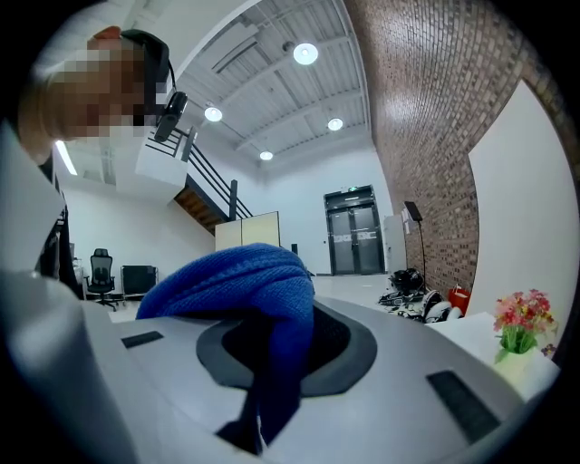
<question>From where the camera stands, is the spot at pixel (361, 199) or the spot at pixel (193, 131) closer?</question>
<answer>spot at pixel (193, 131)</answer>
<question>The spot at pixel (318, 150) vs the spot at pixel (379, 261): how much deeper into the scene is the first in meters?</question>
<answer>1.30</answer>
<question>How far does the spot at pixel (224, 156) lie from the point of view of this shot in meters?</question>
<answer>5.16</answer>
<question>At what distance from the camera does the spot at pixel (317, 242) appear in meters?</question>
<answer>5.42</answer>
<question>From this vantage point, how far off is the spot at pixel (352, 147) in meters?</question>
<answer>4.97</answer>
